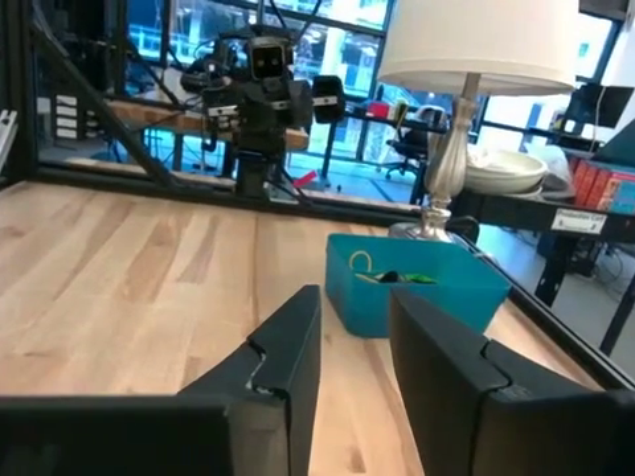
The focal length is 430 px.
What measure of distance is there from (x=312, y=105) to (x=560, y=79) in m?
0.30

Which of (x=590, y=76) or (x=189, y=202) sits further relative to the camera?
(x=590, y=76)

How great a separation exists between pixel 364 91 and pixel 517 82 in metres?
4.60

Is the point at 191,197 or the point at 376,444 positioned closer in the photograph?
the point at 376,444

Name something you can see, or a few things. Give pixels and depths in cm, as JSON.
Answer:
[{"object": "bin", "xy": [360, 302], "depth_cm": 42.2}]

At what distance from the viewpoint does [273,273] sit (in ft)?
1.77

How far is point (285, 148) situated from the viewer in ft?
2.41

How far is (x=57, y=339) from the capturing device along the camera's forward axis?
355 mm

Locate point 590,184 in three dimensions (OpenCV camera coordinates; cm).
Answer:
(90.6, -17.8, 140.9)

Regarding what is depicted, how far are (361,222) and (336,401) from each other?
1.544 feet

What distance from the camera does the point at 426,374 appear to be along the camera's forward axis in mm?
81

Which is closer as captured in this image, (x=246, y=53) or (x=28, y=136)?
(x=246, y=53)

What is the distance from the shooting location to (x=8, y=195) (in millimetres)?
621

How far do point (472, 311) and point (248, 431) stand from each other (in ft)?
1.49

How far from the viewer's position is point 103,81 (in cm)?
197.7

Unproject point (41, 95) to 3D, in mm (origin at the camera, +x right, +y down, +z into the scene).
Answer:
(-432, -223, 674)

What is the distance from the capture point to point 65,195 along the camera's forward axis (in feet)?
2.17

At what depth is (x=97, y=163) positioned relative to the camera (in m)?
0.79
